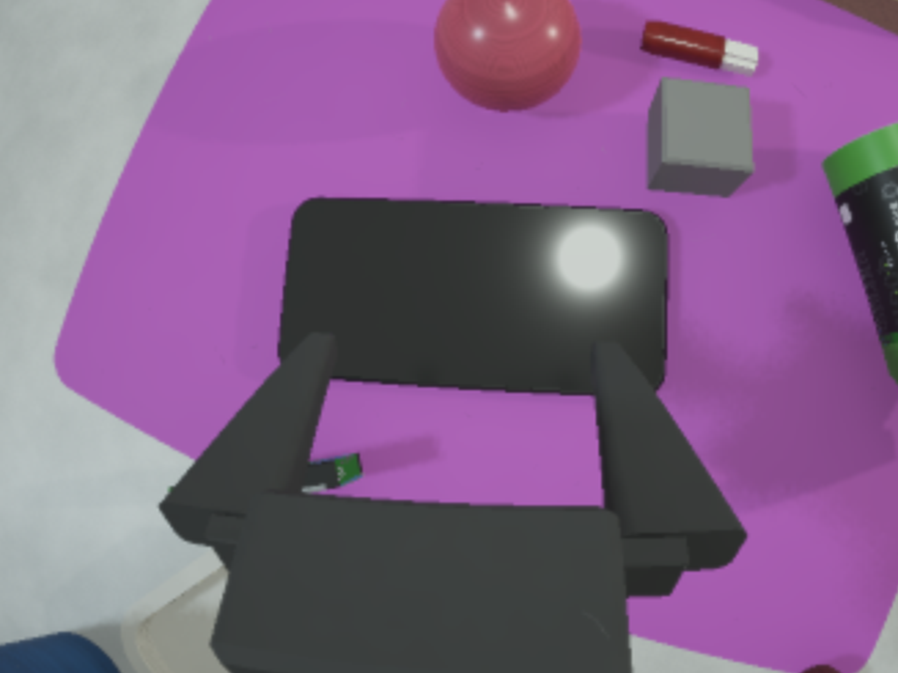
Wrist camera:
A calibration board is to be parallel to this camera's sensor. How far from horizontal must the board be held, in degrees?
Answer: 9°
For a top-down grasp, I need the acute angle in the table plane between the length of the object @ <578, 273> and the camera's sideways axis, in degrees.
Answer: 4°
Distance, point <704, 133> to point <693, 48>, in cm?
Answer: 5 cm
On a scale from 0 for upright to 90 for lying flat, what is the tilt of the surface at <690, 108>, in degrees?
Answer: 90°
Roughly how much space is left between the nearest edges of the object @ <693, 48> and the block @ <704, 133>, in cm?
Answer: 2 cm
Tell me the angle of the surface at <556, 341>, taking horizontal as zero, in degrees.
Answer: 0°
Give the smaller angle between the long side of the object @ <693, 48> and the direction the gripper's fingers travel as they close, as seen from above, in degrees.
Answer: 11°
